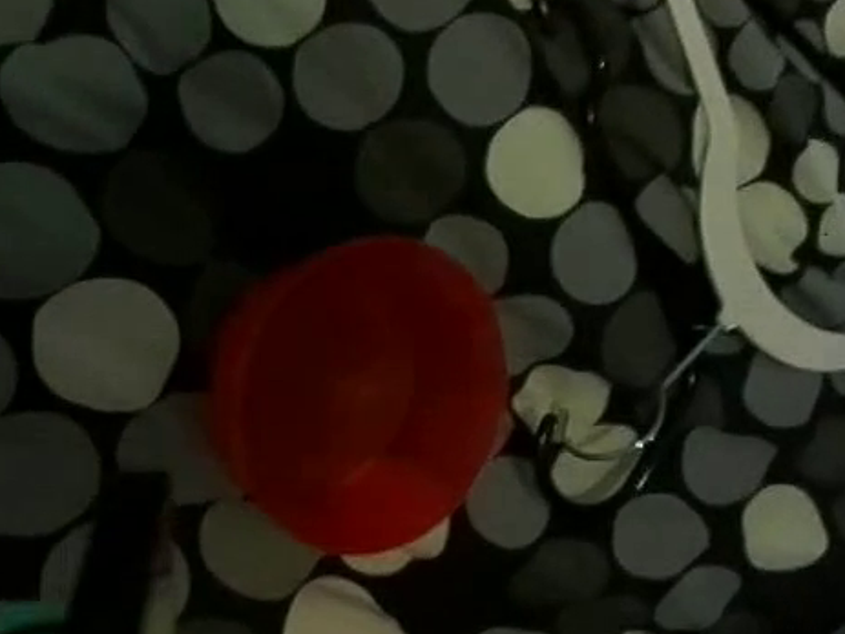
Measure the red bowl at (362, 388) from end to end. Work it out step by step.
Physical size ~ 12.2 cm
Edge pixels: (226, 466), (497, 331)
Apparent size = sqrt((497 - 226)**2 + (466 - 331)**2) = 303 px
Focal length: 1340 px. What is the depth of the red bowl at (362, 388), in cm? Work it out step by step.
Distance from the camera = focal length * physical size / apparent size = 1340 * 12.2 / 303 = 54.0 cm
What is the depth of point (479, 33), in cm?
52.0
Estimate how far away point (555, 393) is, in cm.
56.2
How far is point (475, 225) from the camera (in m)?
0.536
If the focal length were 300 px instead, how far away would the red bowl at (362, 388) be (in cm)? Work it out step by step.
Distance from the camera = focal length * physical size / apparent size = 300 * 12.2 / 303 = 12.1 cm
